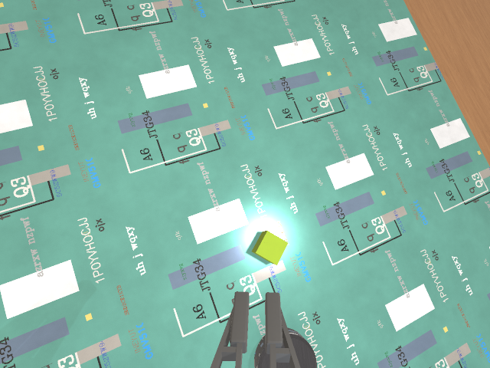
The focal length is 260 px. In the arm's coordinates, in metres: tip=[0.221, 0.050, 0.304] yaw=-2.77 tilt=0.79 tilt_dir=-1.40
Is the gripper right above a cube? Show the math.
Cube: at (269, 247)
Going straight down, the gripper lands at: (222, 257)
Error right in the image: about 0.067 m
Error up in the image: about 0.017 m
Image right, in the arm's axes = (cos(yaw), sin(yaw)) = (cos(-2.77), sin(-2.77)) = (-0.932, -0.363)
Image up, in the arm's axes = (-sin(yaw), cos(yaw)) = (0.363, -0.932)
Move = error right * image right + error up * image up = 0.067 * (-0.932, -0.363) + 0.017 * (0.363, -0.932) = (-0.056, -0.040) m
New position = tip + move = (0.221, 0.050) + (-0.056, -0.040) = (0.165, 0.010) m
Length of the move = sqrt((-0.056)^2 + (-0.040)^2) = 0.069 m
Lined up (within 0.02 m)? 0.069 >= 0.02, so no
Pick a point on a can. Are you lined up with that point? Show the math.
Can: at (300, 349)
Going straight down, the gripper lands at: (222, 257)
Error right in the image: about 0.112 m
Error up in the image: about -0.121 m
Image right, in the arm's axes = (cos(yaw), sin(yaw)) = (cos(-2.77), sin(-2.77)) = (-0.932, -0.363)
Image up, in the arm's axes = (-sin(yaw), cos(yaw)) = (0.363, -0.932)
Move = error right * image right + error up * image up = 0.112 * (-0.932, -0.363) + (-0.121) * (0.363, -0.932) = (-0.148, 0.072) m
New position = tip + move = (0.221, 0.050) + (-0.148, 0.072) = (0.073, 0.122) m
Length of the move = sqrt((-0.148)^2 + 0.072^2) = 0.165 m
Lined up (within 0.02 m)? 0.165 >= 0.02, so no
